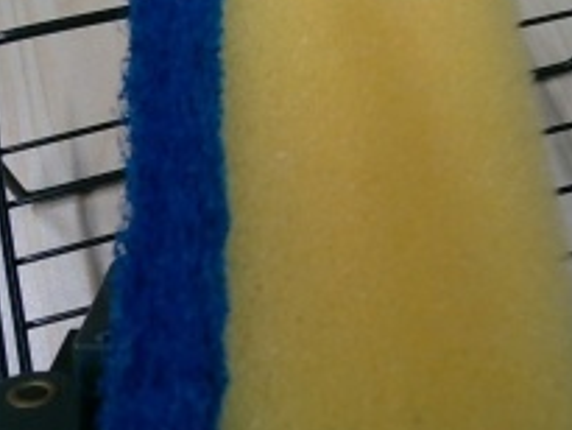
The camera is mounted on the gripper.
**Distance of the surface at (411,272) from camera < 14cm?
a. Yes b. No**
a

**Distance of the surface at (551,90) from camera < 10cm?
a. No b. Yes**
a

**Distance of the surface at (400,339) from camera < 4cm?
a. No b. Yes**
a

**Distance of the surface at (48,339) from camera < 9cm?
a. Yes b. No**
b

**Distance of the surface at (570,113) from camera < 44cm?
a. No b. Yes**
b

